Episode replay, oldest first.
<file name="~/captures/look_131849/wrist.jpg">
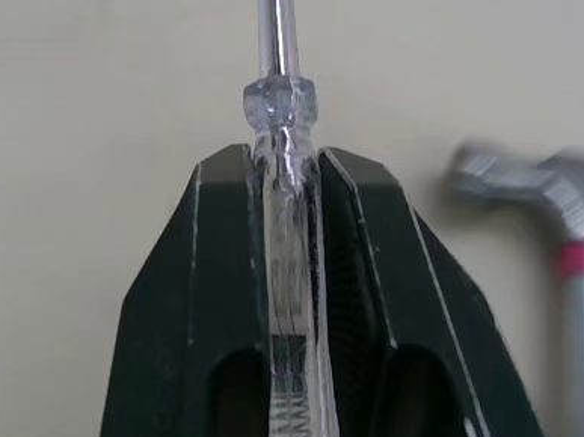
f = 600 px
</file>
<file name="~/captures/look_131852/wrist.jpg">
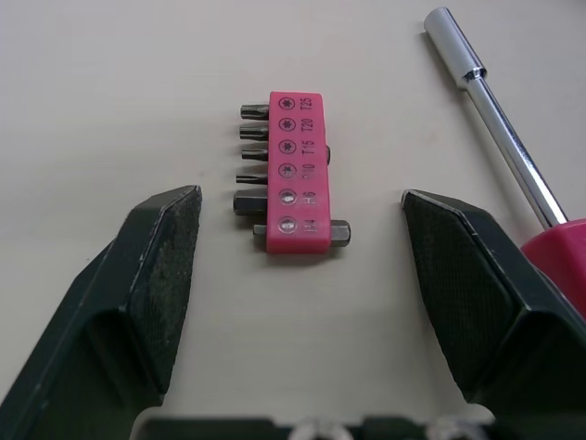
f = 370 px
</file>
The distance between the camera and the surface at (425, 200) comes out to 9.0 cm.
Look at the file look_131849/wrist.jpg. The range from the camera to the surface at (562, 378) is 14.0 cm.
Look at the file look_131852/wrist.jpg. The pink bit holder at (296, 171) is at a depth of 9.6 cm.
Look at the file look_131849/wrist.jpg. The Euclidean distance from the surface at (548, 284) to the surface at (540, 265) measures 0.5 cm.
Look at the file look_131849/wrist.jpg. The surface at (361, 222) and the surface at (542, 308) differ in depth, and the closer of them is the surface at (361, 222).
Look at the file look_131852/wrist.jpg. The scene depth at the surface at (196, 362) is 8.4 cm.
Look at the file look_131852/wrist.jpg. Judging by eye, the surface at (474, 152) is 11.3 cm from the camera.
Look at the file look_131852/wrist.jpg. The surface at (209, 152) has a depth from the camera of 10.8 cm.
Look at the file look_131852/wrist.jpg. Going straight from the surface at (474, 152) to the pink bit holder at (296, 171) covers 6.0 cm.
